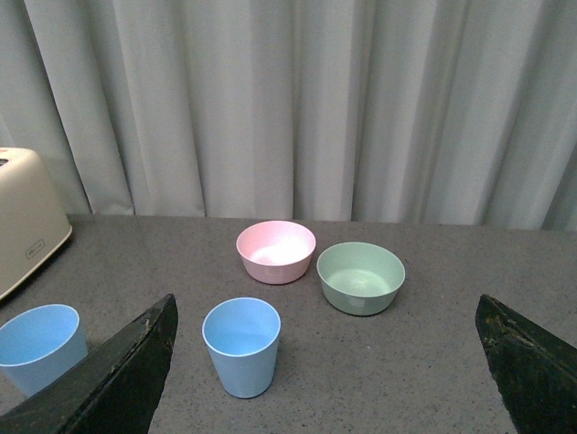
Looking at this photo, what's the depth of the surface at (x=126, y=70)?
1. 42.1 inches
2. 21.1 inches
2

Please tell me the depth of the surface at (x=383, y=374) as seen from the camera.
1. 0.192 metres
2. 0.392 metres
2

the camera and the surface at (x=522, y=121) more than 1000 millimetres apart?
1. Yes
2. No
2

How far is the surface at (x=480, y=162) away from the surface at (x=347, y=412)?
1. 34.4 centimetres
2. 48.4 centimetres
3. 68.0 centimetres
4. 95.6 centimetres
2

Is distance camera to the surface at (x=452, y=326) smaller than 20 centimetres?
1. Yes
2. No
2

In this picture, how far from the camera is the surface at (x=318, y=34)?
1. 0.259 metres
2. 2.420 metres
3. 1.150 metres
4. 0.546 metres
4

